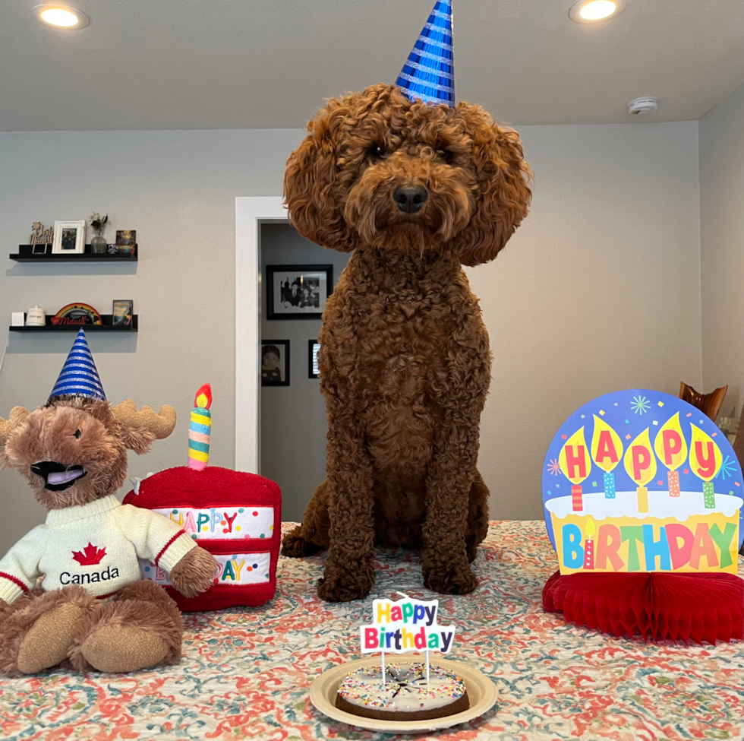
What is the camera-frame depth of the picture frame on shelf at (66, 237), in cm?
335.4
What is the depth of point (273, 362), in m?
4.555
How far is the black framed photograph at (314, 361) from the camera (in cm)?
454.3
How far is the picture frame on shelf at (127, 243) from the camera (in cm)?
336.1
